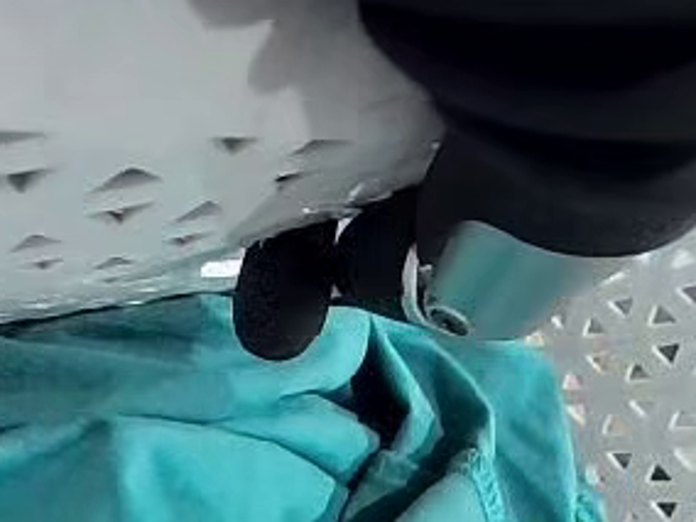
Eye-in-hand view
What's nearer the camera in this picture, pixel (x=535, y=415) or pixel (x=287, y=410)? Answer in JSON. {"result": "pixel (x=287, y=410)"}
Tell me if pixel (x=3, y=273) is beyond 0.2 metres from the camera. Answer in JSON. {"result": false}
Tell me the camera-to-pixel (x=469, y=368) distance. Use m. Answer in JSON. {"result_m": 0.201}
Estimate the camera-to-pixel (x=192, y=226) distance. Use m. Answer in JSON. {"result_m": 0.095}
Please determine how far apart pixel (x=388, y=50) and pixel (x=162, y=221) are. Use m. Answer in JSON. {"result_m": 0.037}
